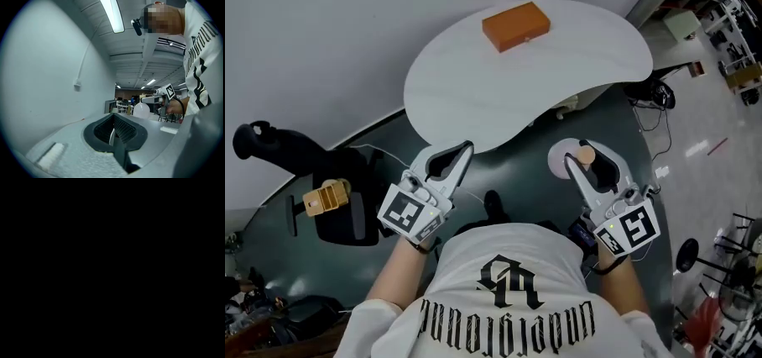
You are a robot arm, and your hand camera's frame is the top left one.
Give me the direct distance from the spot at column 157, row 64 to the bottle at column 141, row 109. ~2688 millimeters
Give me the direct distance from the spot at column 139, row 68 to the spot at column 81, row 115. ~2842 millimeters
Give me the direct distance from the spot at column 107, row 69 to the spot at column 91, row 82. ~886 millimeters
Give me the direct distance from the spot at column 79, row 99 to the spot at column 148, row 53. ~1913 millimeters
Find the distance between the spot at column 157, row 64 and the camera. ~1774 millimeters
